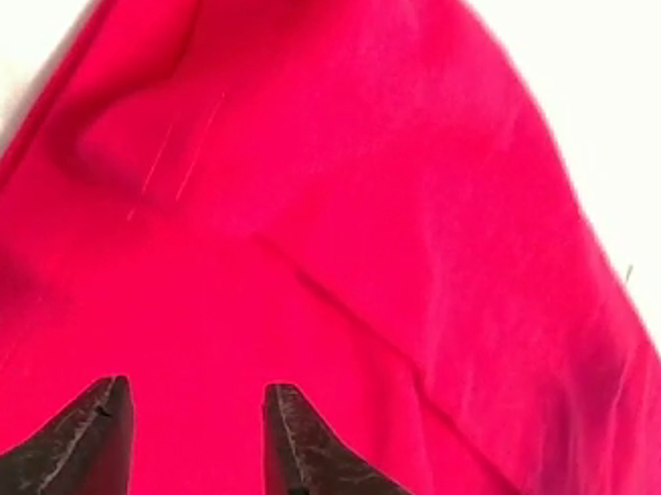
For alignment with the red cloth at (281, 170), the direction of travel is right.
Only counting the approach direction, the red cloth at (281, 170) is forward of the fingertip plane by 2.0in.
